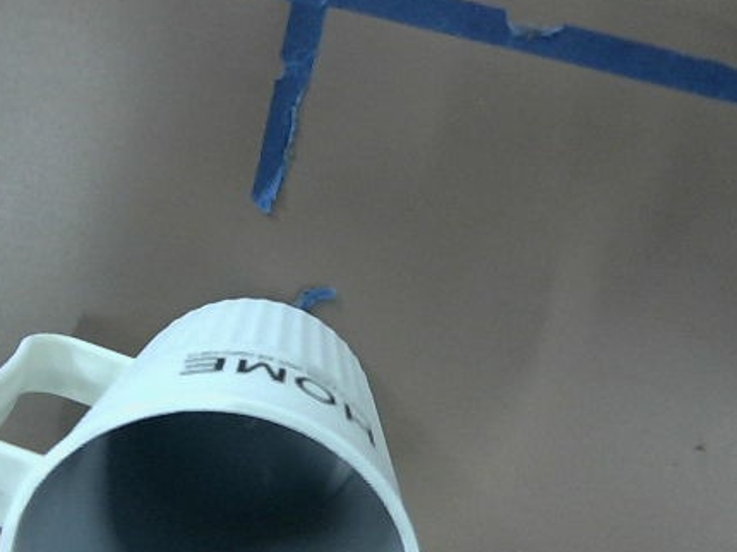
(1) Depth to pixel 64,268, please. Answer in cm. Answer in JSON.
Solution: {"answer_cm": 23.2}
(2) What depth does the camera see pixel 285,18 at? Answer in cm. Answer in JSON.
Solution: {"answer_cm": 22.4}
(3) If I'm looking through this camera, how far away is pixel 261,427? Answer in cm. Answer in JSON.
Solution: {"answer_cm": 24.6}
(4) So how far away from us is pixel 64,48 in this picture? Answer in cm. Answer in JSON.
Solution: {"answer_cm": 22.1}
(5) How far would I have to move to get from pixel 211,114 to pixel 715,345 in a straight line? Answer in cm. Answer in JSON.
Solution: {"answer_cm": 16.8}
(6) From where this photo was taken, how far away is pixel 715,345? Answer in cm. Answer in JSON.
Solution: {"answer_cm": 25.3}
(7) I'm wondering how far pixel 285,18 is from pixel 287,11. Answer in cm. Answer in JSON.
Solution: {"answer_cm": 0.2}
